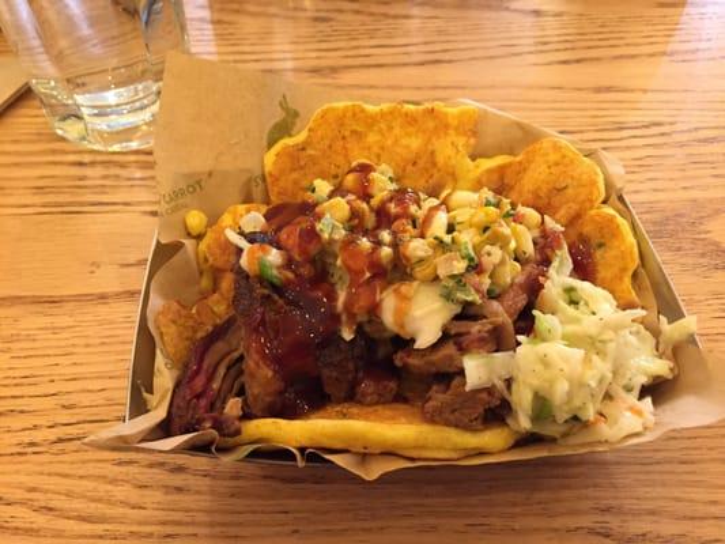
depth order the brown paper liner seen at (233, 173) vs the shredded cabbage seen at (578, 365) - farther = the brown paper liner
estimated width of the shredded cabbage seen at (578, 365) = 6.4 centimeters
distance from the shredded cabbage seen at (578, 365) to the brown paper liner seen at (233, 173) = 15.1 centimeters
